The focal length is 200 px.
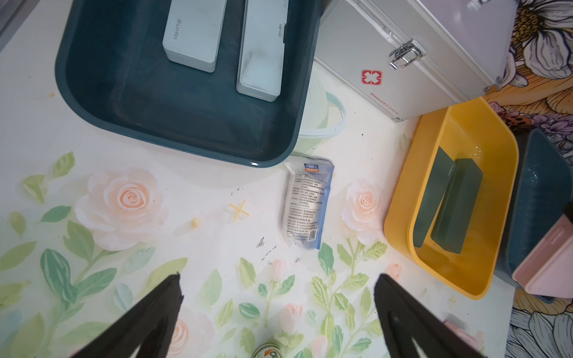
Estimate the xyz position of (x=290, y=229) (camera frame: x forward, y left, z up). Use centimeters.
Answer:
(29.5, -1.5, -7.7)

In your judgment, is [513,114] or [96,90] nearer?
[96,90]

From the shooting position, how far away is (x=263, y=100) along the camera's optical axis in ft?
1.036

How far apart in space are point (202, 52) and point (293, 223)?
0.252 m

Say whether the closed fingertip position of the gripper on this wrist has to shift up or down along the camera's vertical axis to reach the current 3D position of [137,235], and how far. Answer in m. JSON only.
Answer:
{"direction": "down", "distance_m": 0.025}

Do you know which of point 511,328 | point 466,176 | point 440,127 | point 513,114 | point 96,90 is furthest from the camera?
point 511,328

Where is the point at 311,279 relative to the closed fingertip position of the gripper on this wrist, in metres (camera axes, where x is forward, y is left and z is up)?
(0.245, -0.052, -0.118)

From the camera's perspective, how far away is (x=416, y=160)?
0.388 metres

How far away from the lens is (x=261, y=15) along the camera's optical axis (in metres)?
0.297

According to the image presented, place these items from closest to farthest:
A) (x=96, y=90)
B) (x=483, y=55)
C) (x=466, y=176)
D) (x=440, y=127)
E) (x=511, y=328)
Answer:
(x=96, y=90) → (x=483, y=55) → (x=440, y=127) → (x=466, y=176) → (x=511, y=328)

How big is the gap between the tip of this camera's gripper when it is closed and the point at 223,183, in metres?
0.223

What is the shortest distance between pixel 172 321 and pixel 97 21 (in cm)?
28.9

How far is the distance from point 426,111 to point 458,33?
0.134 meters

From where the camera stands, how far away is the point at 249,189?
0.311m

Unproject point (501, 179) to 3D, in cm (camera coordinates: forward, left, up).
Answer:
(45.5, -50.2, -1.4)

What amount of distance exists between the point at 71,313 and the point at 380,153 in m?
0.514

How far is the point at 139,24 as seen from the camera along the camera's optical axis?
0.874ft

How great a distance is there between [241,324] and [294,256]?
0.392 feet

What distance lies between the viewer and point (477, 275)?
41.0 centimetres

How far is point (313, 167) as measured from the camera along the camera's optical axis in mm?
327

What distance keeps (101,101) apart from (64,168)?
0.278 ft

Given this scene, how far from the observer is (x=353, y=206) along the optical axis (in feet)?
1.237

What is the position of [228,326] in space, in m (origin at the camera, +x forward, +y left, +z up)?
(0.291, 0.075, -0.208)

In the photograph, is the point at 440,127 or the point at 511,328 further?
the point at 511,328

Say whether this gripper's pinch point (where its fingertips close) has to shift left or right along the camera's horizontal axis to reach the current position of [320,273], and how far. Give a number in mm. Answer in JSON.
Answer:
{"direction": "right", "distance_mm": 68}

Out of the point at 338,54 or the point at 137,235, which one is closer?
the point at 137,235

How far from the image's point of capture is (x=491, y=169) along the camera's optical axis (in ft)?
1.568
